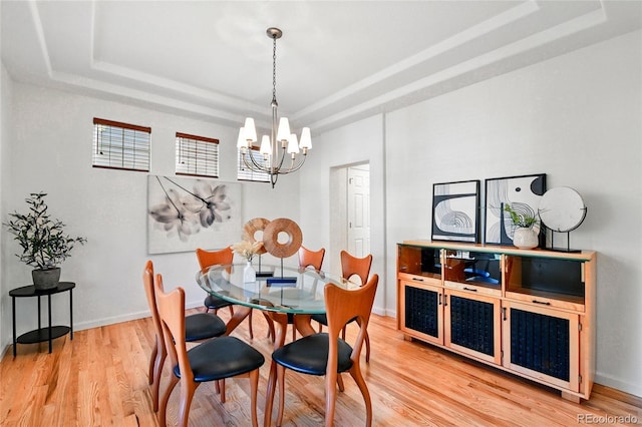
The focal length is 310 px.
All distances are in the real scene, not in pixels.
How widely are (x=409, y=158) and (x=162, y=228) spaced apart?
3.25 metres

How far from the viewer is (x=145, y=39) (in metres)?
2.67

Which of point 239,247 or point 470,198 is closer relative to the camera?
point 239,247

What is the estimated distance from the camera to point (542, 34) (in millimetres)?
2438

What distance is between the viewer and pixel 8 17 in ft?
7.03

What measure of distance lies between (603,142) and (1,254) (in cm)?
528

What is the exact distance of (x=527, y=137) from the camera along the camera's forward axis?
9.16 feet

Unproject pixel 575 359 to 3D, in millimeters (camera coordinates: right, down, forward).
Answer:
(1771, 1016, 2148)

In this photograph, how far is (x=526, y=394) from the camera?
7.39 feet

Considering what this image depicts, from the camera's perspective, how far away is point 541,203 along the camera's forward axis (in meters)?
2.54

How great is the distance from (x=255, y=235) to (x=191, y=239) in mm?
1447

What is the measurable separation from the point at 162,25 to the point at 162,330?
2331 millimetres

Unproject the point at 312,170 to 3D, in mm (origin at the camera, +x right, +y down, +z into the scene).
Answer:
(-143, -717, 5191)

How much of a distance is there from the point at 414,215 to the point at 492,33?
75.5 inches

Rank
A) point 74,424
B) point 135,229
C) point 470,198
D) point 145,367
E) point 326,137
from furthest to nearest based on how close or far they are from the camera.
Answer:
1. point 326,137
2. point 135,229
3. point 470,198
4. point 145,367
5. point 74,424

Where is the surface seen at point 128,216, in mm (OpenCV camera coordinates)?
(-2351, 31, 3775)

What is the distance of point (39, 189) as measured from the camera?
128 inches

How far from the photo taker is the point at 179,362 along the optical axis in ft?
5.28

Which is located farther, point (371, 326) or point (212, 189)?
point (212, 189)

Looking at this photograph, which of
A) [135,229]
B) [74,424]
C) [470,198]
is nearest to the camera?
[74,424]

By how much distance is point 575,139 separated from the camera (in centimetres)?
253

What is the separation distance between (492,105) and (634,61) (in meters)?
0.99
